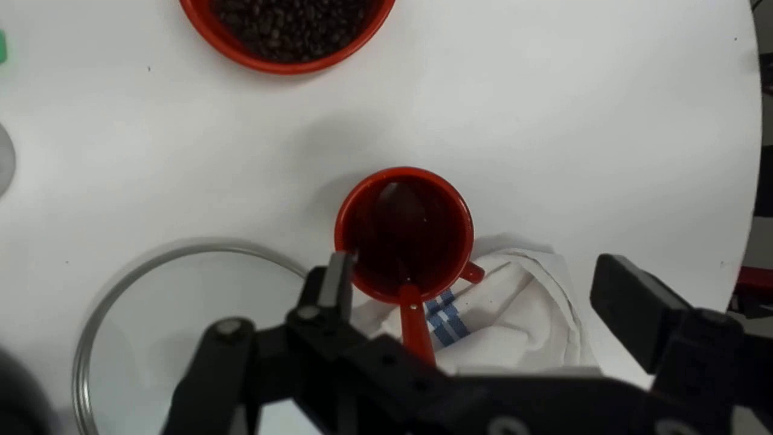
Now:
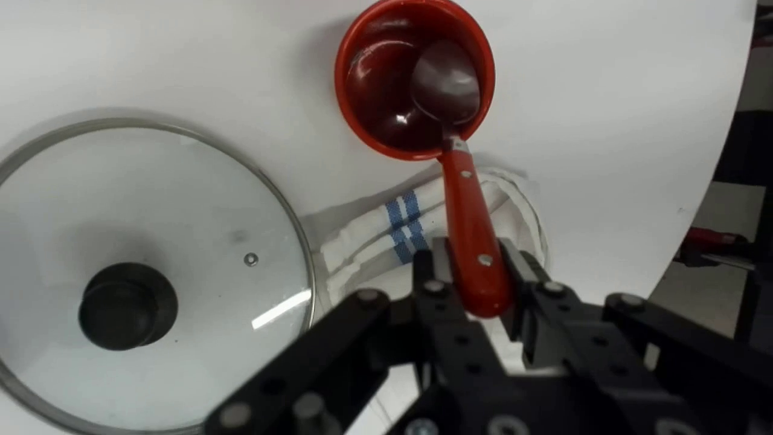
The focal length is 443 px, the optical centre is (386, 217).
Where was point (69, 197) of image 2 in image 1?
[159, 315]
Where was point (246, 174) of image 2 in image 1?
[296, 279]
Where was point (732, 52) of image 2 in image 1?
[745, 105]
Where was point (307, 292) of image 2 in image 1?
hidden
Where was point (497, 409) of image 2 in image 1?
on the gripper
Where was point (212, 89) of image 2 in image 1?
[263, 212]
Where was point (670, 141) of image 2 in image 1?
[695, 199]
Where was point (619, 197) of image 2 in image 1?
[651, 259]
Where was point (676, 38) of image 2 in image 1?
[680, 102]
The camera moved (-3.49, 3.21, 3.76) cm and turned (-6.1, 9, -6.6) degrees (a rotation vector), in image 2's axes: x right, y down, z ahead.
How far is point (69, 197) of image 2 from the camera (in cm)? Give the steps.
Same point in image 1: (159, 315)
Lens distortion: small
Without the rotation = (159, 315) rotated by (6.1, -9, 6.6) degrees = (59, 241)
Disparity in y = 241 - 197 = 44 px
Pixels from centre = 241 - 217 = 24 px
Depth = (focal length * move down - pixels from centre * move ahead) / disparity = (443 * 3.21 - 24 * 3.76) / 44 = (1422.03 - 90.24) / 44 = 1331.79 / 44 = 30.3 cm
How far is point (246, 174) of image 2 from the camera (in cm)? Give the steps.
Same point in image 1: (296, 279)
Lens distortion: small
Without the rotation = (296, 279) rotated by (6.1, -9, 6.6) degrees = (218, 218)
Disparity in y = 218 - 174 = 44 px
Pixels from centre = 218 - 217 = 1 px
Depth = (focal length * move down - pixels from centre * move ahead) / disparity = (443 * 3.21 - 1 * 3.76) / 44 = (1422.03 - 3.76) / 44 = 1418.27 / 44 = 32.2 cm
